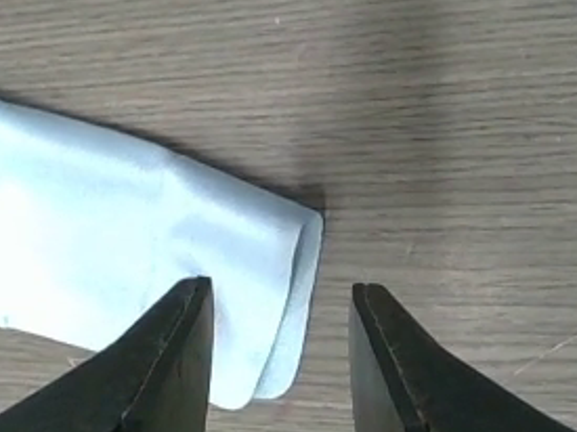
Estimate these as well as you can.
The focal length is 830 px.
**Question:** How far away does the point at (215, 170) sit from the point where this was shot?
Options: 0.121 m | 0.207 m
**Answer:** 0.207 m

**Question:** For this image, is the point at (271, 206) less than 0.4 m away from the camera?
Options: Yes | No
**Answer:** Yes

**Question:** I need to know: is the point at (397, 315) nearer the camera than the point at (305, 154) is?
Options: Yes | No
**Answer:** Yes

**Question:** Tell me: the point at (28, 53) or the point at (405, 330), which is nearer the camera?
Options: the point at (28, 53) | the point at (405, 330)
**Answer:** the point at (405, 330)

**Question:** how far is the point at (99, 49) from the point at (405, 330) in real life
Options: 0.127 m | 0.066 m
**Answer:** 0.127 m

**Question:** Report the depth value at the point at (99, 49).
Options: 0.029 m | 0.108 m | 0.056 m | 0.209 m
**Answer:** 0.209 m

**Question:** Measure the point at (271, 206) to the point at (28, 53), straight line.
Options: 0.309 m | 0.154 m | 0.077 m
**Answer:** 0.077 m

